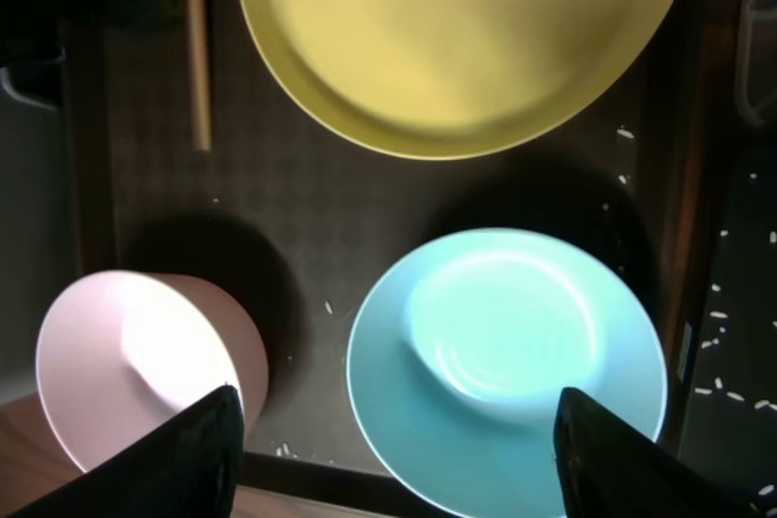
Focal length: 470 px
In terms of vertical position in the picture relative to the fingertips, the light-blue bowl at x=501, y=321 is further up.
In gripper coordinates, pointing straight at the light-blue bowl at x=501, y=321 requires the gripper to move down.
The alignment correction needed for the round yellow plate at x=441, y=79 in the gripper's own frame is 2.1cm to the right and 5.7cm up.
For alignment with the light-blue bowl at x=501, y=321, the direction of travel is right.
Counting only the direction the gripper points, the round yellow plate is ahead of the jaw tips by 15.2cm.
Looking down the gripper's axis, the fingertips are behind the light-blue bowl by 11.5cm.
